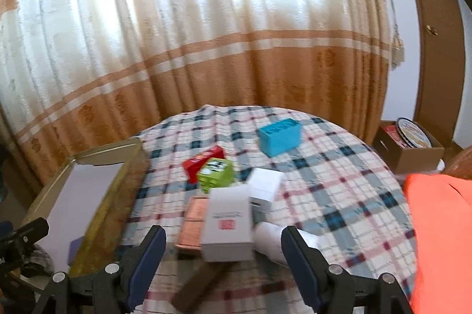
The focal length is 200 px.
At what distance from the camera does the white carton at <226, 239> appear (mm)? 146 millimetres
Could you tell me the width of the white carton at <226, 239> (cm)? 3.9 centimetres
